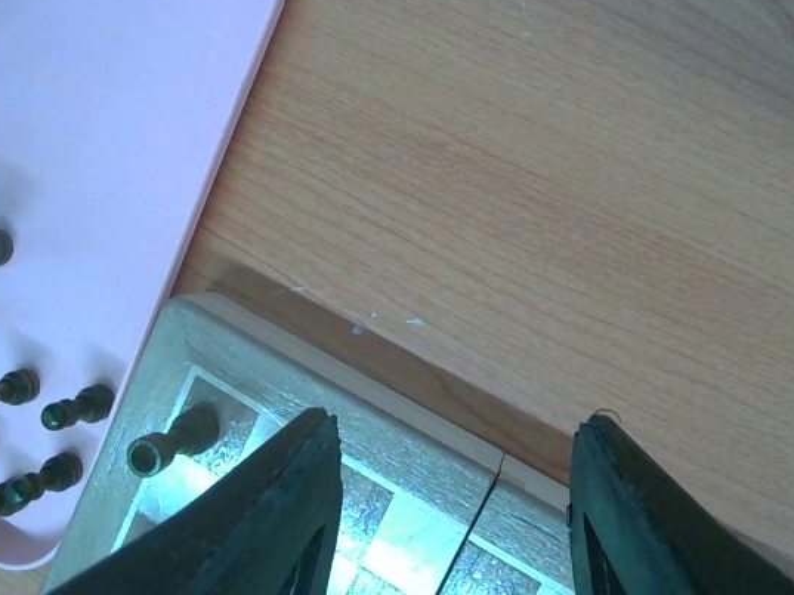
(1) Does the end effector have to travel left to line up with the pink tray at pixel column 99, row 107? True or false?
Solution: true
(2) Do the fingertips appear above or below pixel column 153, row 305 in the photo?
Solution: below
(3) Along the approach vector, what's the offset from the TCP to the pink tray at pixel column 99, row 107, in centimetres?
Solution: 18.2 cm
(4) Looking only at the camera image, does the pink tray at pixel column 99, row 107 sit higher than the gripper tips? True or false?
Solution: true
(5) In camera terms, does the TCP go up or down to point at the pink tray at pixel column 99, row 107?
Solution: up
